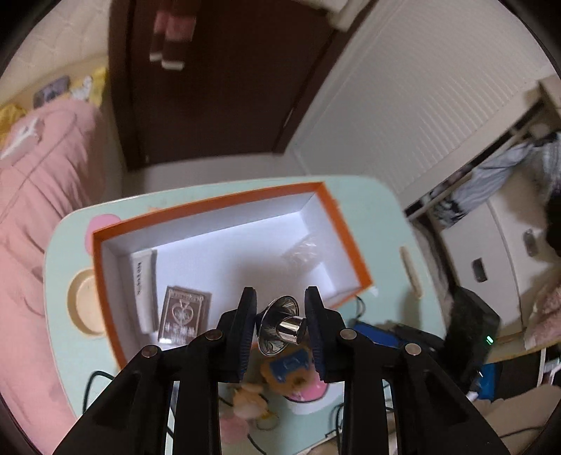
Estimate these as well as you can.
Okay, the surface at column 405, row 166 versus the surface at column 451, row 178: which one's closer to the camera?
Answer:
surface at column 451, row 178
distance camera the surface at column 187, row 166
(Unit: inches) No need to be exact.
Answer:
35
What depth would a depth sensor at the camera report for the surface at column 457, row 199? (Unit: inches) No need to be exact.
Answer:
18
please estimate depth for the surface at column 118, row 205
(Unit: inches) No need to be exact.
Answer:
8
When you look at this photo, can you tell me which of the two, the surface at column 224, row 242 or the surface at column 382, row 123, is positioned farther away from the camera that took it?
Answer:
surface at column 382, row 123
